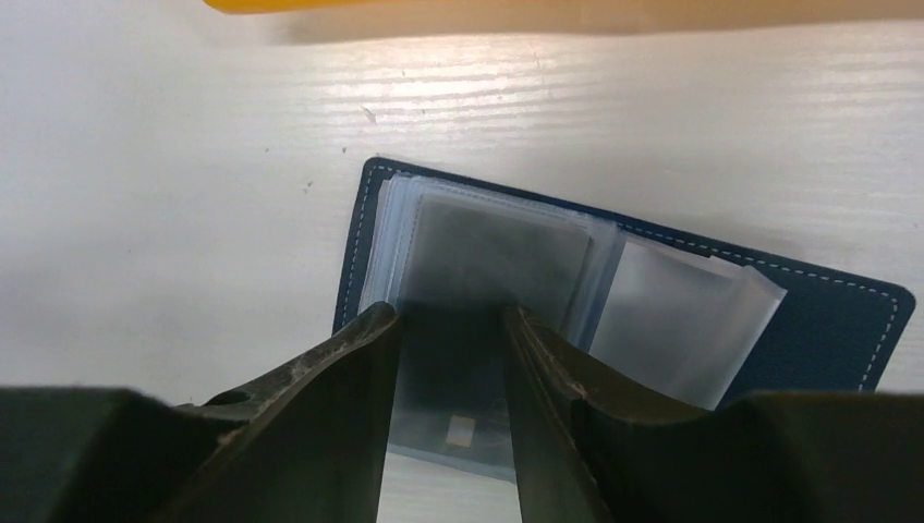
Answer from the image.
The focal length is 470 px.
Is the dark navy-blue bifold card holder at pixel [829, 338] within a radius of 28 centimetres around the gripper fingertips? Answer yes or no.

yes

